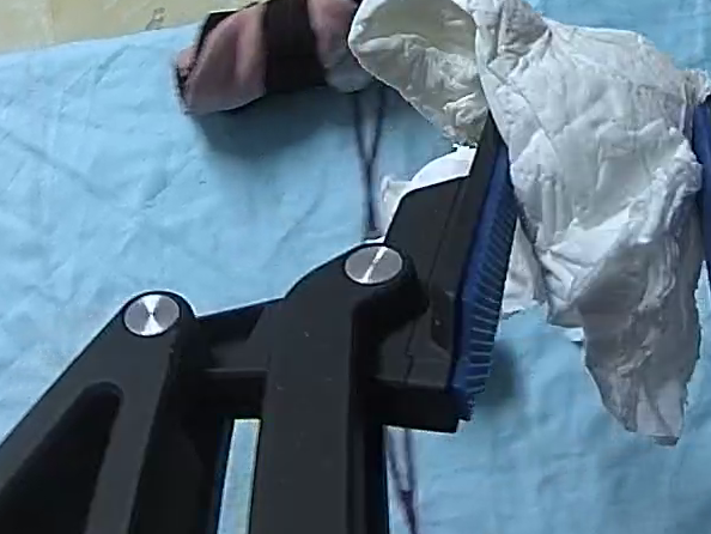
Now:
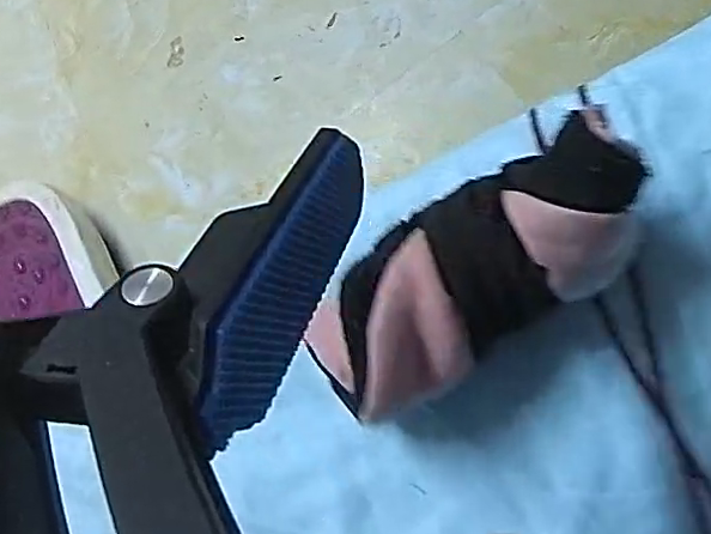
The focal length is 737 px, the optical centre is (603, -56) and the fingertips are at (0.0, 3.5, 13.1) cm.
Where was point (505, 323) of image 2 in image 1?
[292, 81]
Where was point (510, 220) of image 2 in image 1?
[310, 1]
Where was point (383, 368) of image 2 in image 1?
[206, 64]
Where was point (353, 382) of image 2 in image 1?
[187, 68]
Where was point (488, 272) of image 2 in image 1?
[290, 32]
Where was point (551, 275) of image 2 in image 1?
[321, 43]
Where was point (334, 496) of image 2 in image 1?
[148, 172]
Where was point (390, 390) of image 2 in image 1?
[205, 80]
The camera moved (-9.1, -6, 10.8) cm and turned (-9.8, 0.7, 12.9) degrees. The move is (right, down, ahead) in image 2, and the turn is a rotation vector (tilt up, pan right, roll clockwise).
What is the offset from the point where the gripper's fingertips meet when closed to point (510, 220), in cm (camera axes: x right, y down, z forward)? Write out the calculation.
In image 1: (310, 1)
Lens distortion: significant, but it mostly cancels in the depth
Corrected for the turn = (310, 1) rotated by (9.8, -0.7, -12.9) degrees = (307, -59)
Shift in y = -59 - 220 = -279 px
Pixels from centre = -59 - (-56) = -3 px
Depth = (focal length * move down - pixels from centre * move ahead) / shift = (737 * (-6) - (-3) * 10.8) / (-279) = (-4422 - (-32.4)) / (-279) = -4389.6 / (-279) = 15.7 cm
Right of the camera ~ -2.1 cm
Down from the camera ~ 6.2 cm
From the fingertips = (right, down, depth) - fingertips = (-2.1, 6.2, 15.7) - (0.0, 3.5, 13.1) = (-2.1, 2.7, 2.6) cm
Between the fingers? no
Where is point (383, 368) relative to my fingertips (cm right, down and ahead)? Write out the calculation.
In image 1: (206, 64)
Lens distortion: too large to triangulate
Depth ~ 13.8 cm
Right of the camera ~ -4.8 cm
Down from the camera ~ 9.3 cm
From the fingertips = (right, down, depth) - fingertips = (-4.8, 9.3, 13.8) - (0.0, 3.5, 13.1) = (-4.8, 5.8, 0.7) cm
Between the fingers? no
